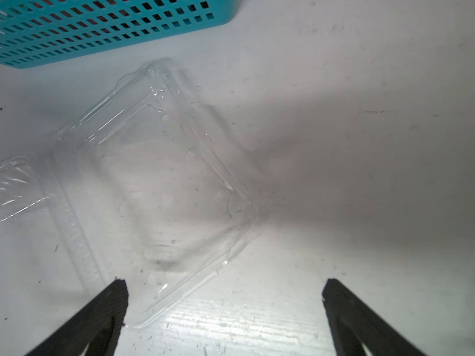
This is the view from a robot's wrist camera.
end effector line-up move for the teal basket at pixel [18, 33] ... Left 18.5 centimetres, then up 11.4 centimetres
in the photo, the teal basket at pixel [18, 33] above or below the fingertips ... Above
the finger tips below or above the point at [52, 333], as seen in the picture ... Above
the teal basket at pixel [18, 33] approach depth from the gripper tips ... 14.5 centimetres
